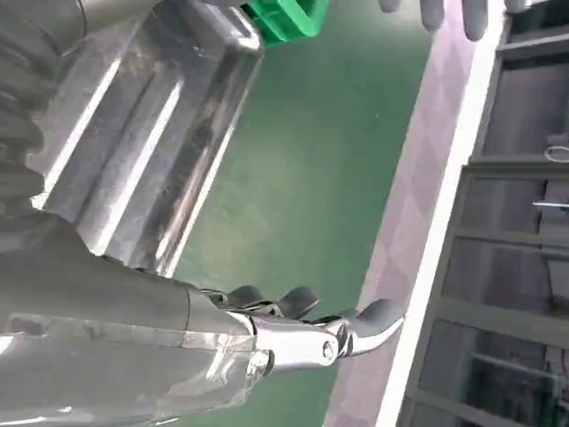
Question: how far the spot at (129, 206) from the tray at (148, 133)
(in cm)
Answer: 4.9 centimetres

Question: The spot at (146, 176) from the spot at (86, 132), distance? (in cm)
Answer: 4.3 centimetres

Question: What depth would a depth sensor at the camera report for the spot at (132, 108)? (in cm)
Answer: 24.8 centimetres

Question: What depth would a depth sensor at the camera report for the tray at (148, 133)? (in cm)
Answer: 25.6 centimetres

